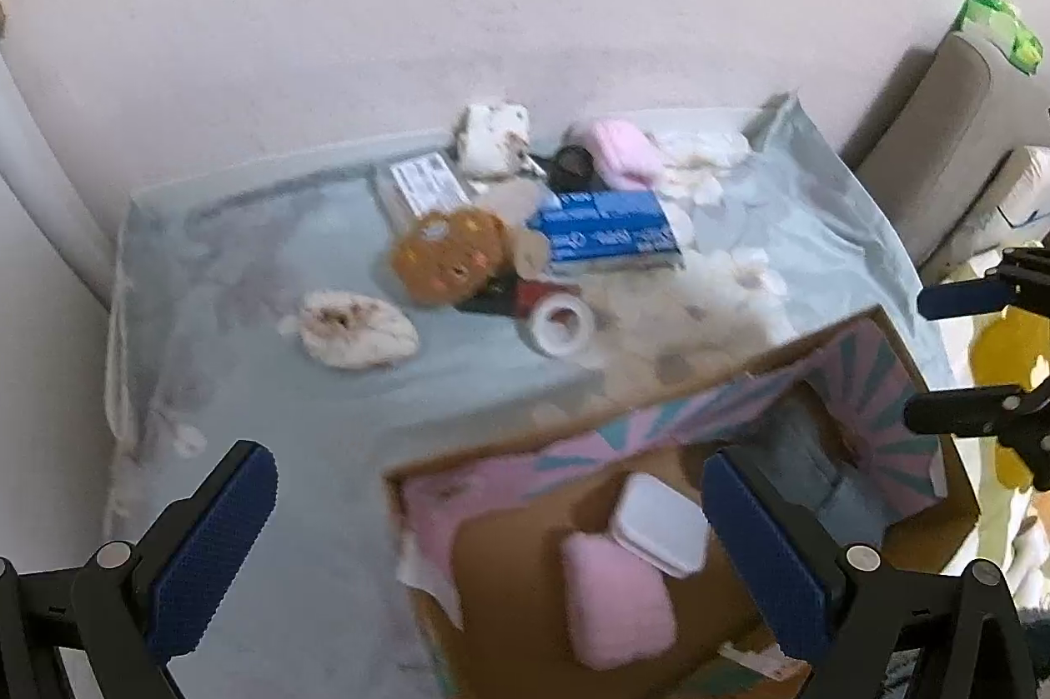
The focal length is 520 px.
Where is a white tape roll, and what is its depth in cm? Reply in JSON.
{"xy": [561, 325], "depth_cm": 35.2}
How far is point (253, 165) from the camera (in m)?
0.351
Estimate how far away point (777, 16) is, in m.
0.359
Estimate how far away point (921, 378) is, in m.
0.248
